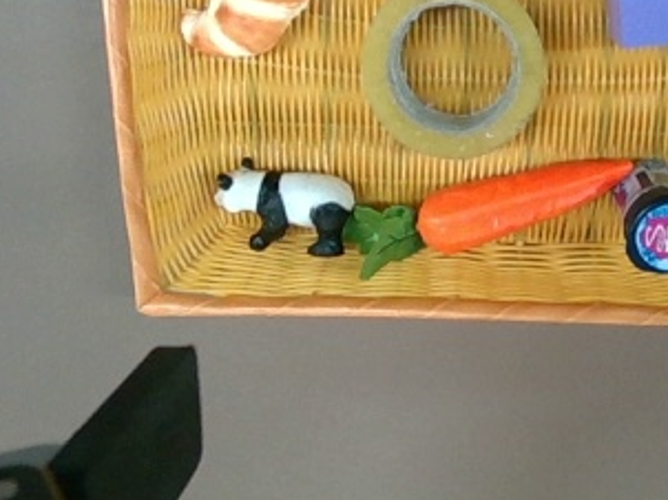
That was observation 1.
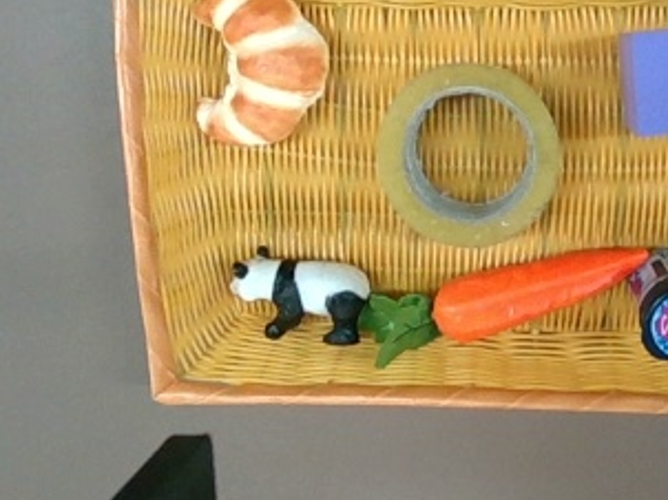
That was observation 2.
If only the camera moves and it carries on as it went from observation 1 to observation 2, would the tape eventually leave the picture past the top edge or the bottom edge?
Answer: the bottom edge
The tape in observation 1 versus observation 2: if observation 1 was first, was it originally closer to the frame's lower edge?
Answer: no
